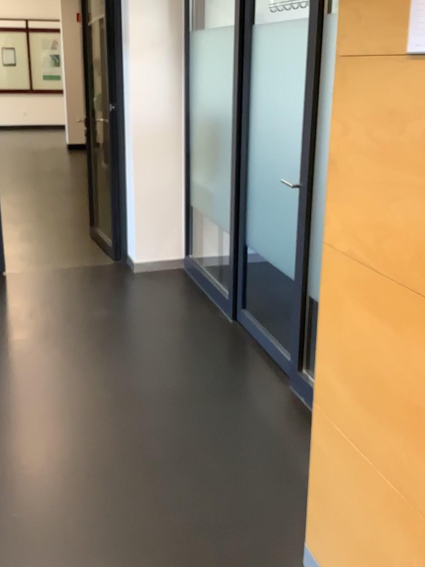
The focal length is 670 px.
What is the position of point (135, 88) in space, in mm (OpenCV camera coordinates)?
(-554, -1404, 4802)

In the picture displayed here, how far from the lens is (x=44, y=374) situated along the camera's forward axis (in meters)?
3.47

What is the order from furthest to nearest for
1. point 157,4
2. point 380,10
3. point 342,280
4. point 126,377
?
point 157,4
point 126,377
point 342,280
point 380,10

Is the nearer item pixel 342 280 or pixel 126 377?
pixel 342 280

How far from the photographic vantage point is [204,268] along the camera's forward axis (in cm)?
496

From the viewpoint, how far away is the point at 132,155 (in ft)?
15.9

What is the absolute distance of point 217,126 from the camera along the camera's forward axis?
16.1 ft

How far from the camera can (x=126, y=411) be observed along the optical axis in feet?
10.3

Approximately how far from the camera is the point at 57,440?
2882mm

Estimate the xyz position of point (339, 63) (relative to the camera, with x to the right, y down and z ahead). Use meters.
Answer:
(0.32, -0.55, 1.67)

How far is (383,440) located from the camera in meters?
1.68

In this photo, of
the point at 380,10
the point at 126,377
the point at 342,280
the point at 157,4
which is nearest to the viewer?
the point at 380,10

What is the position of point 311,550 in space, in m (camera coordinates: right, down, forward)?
(0.31, 0.84, 2.17)

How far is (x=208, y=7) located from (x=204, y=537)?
3.68 meters

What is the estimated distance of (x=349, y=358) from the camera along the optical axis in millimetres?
1799

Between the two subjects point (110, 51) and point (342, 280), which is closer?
point (342, 280)

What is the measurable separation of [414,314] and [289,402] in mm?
1804

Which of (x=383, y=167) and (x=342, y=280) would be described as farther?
(x=342, y=280)

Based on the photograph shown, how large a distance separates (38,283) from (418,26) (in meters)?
3.85

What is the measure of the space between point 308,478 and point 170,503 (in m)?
0.63

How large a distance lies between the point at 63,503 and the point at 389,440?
136 cm

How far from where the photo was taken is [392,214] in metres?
1.53

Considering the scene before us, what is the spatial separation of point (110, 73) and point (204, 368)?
243 centimetres
